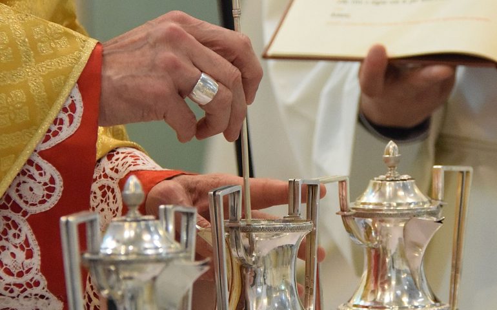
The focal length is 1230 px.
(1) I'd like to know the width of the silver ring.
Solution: 2.0 centimeters
